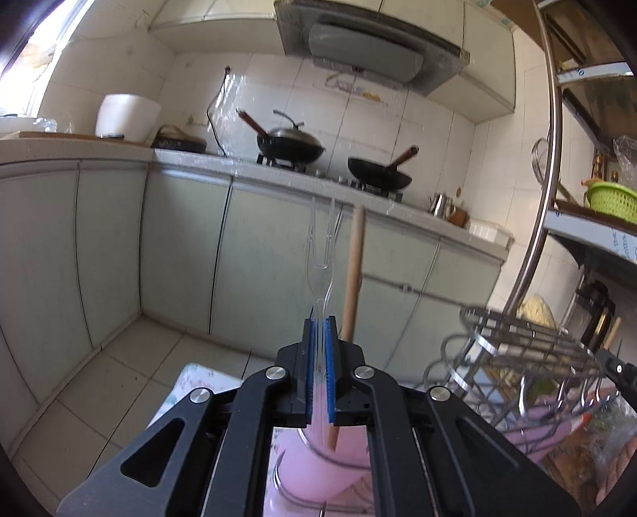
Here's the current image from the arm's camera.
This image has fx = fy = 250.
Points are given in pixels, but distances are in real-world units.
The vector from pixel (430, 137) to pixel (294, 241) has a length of 1094 mm.
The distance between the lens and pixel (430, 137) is 1231 mm.
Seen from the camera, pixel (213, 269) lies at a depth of 865 mm.
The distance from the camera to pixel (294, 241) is 840 mm.
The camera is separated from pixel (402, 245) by 849 mm.
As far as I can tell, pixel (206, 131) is 1189 mm from the camera.
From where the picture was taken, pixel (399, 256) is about 861 mm away.
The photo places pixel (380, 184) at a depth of 1014 mm.
